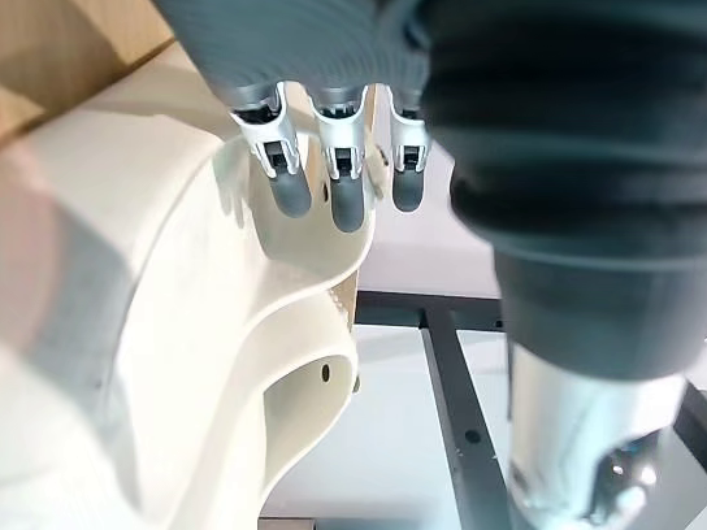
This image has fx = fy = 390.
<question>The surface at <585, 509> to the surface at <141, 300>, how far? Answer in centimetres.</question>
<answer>roughly 9.9 centimeters</answer>
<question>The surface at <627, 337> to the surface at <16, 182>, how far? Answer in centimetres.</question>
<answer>roughly 11.1 centimeters</answer>
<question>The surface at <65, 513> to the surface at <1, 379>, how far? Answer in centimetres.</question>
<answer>roughly 2.6 centimeters</answer>
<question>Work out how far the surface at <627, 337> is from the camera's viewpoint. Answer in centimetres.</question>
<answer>It's 5.4 centimeters away.</answer>
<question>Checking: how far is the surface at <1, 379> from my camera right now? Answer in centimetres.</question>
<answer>Maybe 6.9 centimeters.</answer>
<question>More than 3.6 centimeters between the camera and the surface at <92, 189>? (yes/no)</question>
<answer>Yes</answer>
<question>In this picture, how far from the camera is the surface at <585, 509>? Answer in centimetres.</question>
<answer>It's 7.5 centimeters away.</answer>
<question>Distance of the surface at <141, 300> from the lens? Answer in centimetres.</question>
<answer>Close to 8.3 centimeters.</answer>
